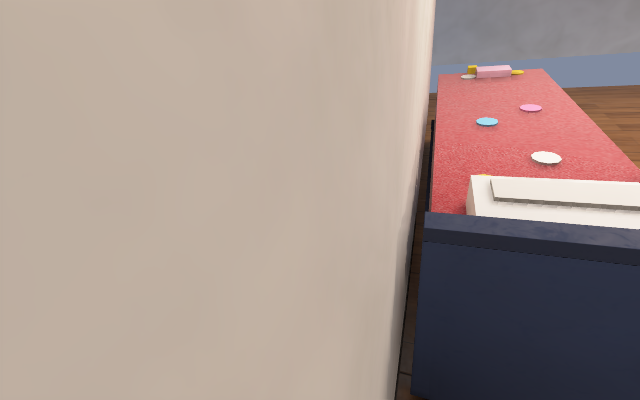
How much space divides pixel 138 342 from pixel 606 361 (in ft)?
3.405

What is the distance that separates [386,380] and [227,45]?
0.731 metres

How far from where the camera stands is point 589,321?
66.4 cm

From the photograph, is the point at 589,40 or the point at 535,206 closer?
the point at 535,206

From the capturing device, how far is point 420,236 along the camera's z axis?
5.856 ft

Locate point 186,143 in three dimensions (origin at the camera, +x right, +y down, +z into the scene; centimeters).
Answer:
(-2.9, -1.2, 6.5)

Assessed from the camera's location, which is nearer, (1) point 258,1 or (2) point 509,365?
(1) point 258,1

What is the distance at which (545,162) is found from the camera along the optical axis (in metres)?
1.149

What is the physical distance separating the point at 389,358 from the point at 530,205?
0.553 metres

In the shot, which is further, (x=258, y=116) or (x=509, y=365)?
(x=509, y=365)

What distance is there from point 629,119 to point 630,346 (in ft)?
9.608

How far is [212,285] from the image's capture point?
0.076 m

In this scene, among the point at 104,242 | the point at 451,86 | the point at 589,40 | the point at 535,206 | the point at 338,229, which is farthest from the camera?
the point at 589,40

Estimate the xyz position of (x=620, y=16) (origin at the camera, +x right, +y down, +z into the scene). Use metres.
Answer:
(3.878, -2.368, 3.893)

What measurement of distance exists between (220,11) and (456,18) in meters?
5.480

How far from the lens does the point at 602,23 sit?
3983 mm

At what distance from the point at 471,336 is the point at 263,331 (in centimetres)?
89.6

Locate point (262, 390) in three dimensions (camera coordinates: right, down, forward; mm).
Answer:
(-20, 67, 107)

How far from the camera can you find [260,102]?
91mm

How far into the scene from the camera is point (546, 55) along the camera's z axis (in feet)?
14.301

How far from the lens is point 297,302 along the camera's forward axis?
13.2 cm

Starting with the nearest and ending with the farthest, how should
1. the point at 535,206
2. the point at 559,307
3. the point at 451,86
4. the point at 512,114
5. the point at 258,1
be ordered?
1. the point at 258,1
2. the point at 559,307
3. the point at 535,206
4. the point at 512,114
5. the point at 451,86

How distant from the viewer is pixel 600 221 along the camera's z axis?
0.735m
